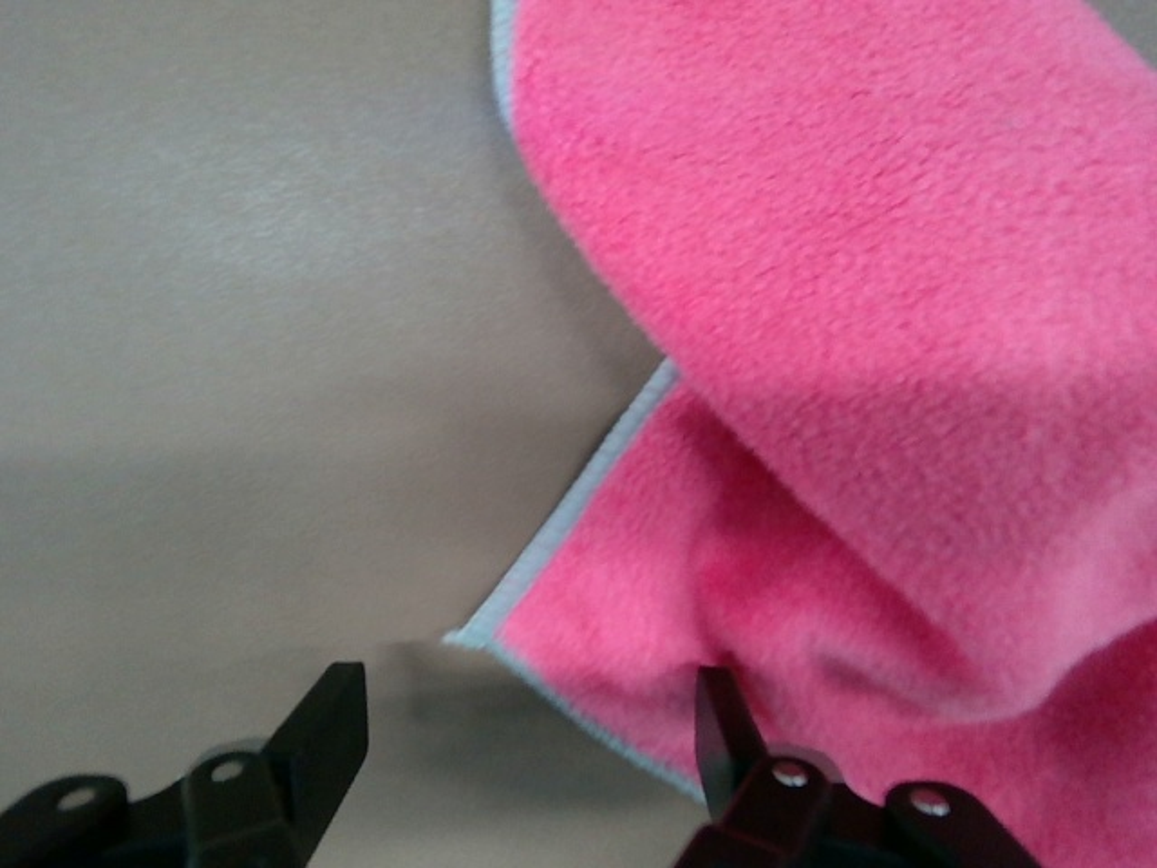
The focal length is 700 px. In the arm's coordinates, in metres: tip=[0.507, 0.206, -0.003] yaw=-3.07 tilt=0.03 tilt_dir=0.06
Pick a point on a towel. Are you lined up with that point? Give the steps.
Towel: at (874, 212)
Spot straight below the gripper: (537, 688)
Gap right in the image ≈ 0.068 m
Gap up in the image ≈ 0.104 m
Image right, in the arm's axes = (cos(yaw), sin(yaw)) = (cos(-3.07), sin(-3.07)) = (-0.997, -0.072)
Image up, in the arm's axes = (-sin(yaw), cos(yaw)) = (0.072, -0.997)
Move = gap right × image right + gap up × image up = 0.068 × (-0.997, -0.072) + 0.104 × (0.072, -0.997) = (-0.060, -0.109) m
New position = tip + move = (0.507, 0.206) + (-0.060, -0.109) = (0.447, 0.097) m
Distance to move = √((-0.060)² + (-0.109)²) = 0.124 m
Lined up (within 0.02 m)? 0.124 ≥ 0.02, so no
